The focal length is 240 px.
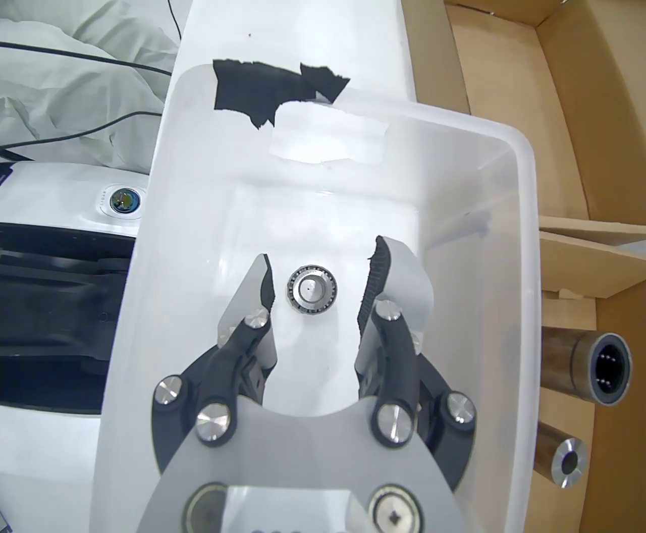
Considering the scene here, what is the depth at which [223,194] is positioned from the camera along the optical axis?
0.667 ft

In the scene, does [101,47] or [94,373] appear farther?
[94,373]

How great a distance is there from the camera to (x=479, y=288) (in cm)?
14.5

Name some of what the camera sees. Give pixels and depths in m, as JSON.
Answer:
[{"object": "small bearing", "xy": [311, 288], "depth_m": 0.193}]

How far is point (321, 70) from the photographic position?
0.369 ft

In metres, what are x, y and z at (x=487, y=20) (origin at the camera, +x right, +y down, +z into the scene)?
(0.217, -0.297, 0.272)

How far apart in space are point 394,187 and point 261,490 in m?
0.202

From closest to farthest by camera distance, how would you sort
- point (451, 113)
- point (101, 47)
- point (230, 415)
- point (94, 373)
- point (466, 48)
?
point (230, 415) → point (451, 113) → point (466, 48) → point (101, 47) → point (94, 373)

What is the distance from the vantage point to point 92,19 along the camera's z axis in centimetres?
34.7

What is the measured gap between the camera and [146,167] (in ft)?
1.490

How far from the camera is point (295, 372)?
18.6 centimetres

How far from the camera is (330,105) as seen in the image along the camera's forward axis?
0.126 m

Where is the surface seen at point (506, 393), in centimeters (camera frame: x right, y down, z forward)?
(9.7, 7.0, 11.5)

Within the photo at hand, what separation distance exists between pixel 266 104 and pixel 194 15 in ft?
0.725

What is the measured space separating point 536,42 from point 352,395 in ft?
1.574

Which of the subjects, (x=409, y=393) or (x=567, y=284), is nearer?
(x=409, y=393)

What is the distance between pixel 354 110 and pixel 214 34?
0.217m

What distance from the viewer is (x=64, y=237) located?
40.7cm
